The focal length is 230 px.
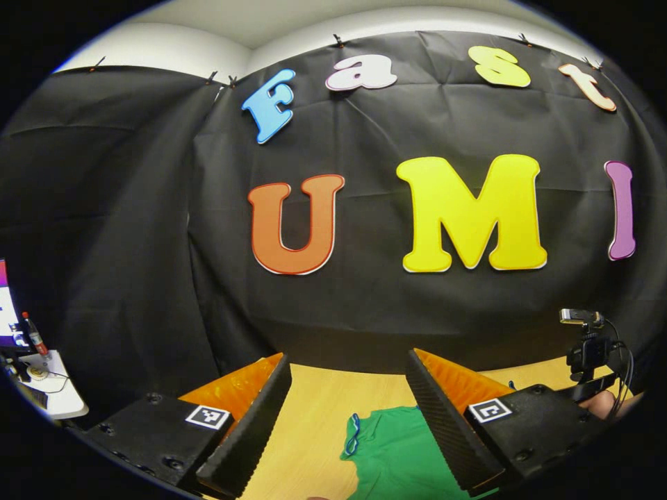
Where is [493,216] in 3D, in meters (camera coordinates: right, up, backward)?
(0.310, 0.078, -0.349)

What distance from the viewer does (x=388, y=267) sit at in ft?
1.44

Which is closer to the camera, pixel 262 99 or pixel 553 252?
pixel 553 252

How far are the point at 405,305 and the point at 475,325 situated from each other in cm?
16.4

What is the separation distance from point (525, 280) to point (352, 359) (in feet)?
1.47

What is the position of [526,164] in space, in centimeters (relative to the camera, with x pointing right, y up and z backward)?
(39.7, 21.1, -30.1)

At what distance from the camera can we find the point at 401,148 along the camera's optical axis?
0.42m

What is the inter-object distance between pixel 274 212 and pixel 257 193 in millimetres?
86

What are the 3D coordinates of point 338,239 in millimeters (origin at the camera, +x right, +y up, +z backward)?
(9, 24, -472)

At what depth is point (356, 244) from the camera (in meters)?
0.46

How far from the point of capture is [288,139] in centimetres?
50.9

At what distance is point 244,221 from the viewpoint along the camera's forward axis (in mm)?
552

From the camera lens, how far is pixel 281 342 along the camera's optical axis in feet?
1.77

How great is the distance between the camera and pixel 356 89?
0.44 meters

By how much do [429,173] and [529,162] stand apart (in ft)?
0.79

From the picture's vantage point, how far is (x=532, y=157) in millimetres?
293

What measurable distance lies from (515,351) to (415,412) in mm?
289

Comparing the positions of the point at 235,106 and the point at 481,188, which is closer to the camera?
the point at 481,188

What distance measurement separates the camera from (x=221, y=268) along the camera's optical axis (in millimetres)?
573

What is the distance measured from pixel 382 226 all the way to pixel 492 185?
0.25 m
